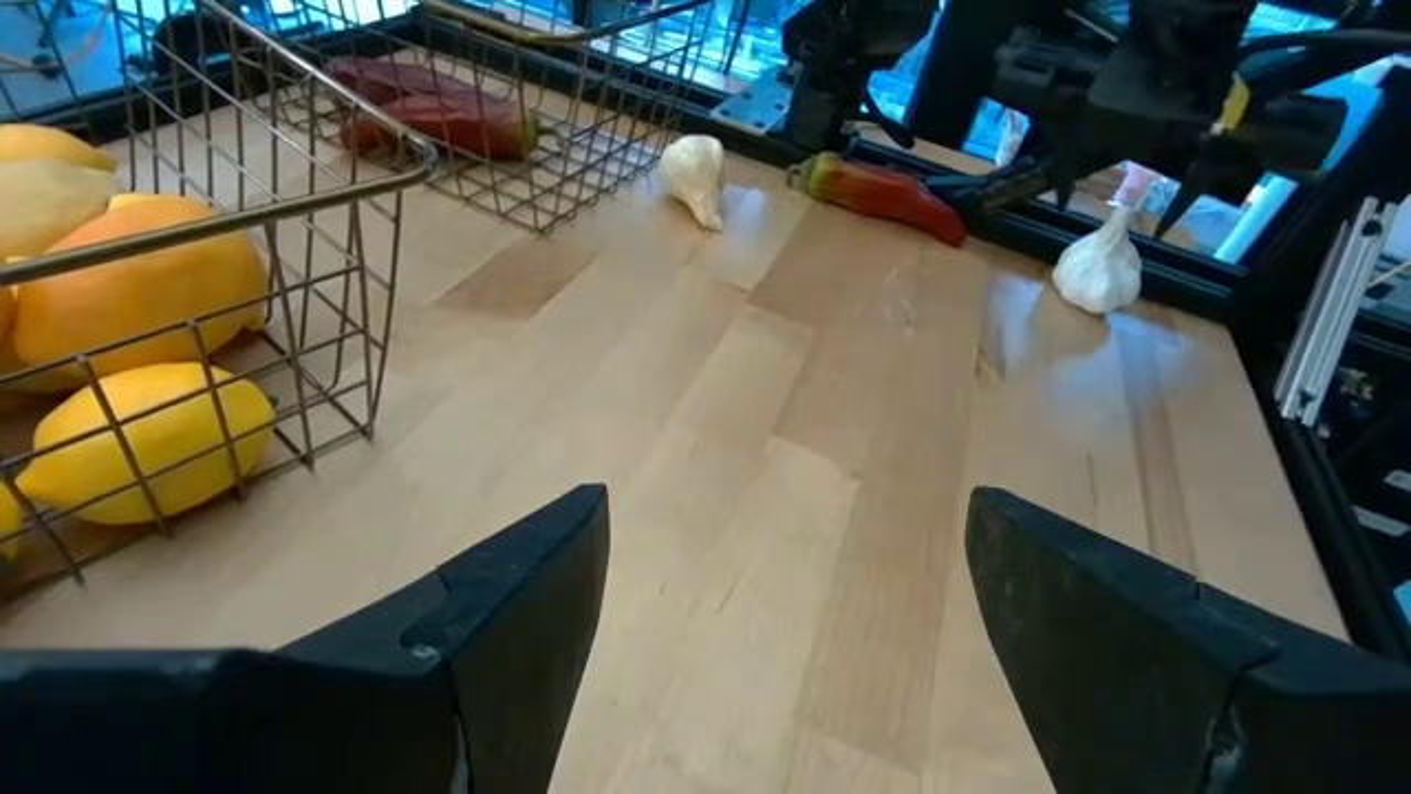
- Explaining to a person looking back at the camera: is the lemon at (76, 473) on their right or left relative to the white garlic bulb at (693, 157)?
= right
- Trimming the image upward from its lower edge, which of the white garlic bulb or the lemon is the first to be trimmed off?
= the lemon
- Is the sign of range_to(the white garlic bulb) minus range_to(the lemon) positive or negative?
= positive
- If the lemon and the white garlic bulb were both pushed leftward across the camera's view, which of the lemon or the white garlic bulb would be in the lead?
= the lemon
